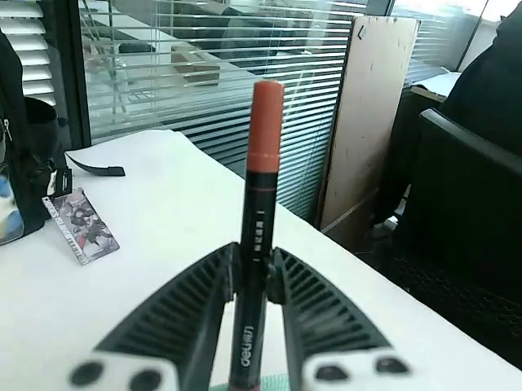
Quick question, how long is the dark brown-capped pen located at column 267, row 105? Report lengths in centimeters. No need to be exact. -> 3 centimetres
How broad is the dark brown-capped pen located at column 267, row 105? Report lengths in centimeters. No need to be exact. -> 1 centimetre
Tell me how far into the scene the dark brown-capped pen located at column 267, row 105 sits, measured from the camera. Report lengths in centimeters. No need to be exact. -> 13 centimetres
